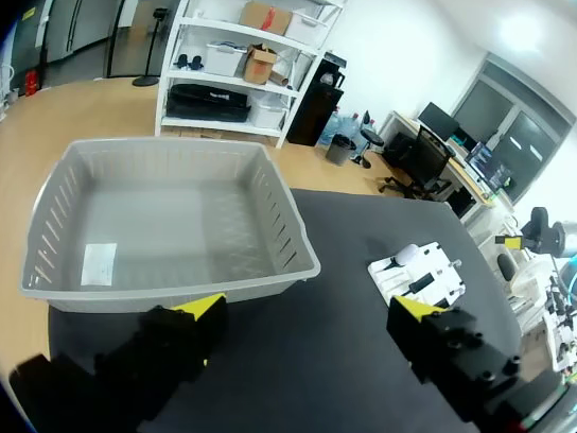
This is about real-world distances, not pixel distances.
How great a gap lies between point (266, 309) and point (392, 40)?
2.76 metres

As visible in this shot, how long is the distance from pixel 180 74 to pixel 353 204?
1561mm

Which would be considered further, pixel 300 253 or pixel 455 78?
pixel 455 78

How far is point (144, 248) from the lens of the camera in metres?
0.25

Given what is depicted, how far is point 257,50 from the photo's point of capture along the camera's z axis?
1241 millimetres

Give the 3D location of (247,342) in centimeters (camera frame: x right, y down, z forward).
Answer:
(-4.8, 13.8, 21.6)

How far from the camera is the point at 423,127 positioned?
5.713 ft

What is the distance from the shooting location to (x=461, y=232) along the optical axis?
2.165ft

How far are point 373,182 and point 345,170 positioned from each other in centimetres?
38.4

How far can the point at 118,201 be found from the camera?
27.1cm

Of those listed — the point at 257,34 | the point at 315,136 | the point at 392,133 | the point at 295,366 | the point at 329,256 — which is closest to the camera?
the point at 295,366

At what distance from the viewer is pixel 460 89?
87.76 inches

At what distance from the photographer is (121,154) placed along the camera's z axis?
265mm

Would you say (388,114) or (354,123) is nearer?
(354,123)

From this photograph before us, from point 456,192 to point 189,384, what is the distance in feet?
8.74

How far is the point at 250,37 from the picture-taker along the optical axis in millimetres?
1452

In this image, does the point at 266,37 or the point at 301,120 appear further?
the point at 301,120

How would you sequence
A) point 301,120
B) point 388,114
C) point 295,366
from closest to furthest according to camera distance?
point 295,366 → point 301,120 → point 388,114

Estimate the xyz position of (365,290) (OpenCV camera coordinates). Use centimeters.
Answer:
(12.1, 11.8, 32.7)

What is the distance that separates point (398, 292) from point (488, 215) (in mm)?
2671

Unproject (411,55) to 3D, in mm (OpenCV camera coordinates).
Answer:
(1414, -1941, 1850)

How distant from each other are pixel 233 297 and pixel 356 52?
8.199 feet

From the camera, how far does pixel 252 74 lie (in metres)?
1.40
